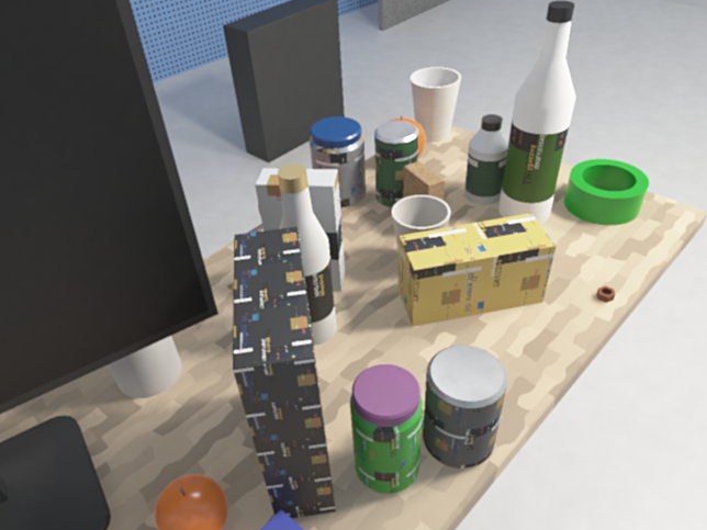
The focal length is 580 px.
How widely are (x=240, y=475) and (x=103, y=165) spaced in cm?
33.6

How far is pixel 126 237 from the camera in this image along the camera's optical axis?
48.1cm

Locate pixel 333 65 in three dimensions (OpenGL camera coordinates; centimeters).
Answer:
(-8.8, 85.7, -253.2)

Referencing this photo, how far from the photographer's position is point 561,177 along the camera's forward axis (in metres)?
0.982

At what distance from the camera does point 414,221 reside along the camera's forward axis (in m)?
0.819

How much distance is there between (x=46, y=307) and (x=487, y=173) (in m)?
0.646

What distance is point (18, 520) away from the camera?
21.60 inches

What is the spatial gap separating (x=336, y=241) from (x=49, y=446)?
400 millimetres

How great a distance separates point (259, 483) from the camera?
0.580 meters

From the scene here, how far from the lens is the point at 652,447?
54.68 inches

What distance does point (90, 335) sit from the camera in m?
0.510

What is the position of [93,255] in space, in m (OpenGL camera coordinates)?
(-0.213, 0.008, -0.472)

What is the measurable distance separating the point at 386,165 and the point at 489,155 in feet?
0.495

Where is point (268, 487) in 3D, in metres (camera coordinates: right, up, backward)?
(-0.075, -0.198, -0.508)

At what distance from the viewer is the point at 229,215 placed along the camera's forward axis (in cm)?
220.7

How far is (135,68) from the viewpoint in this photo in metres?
0.416
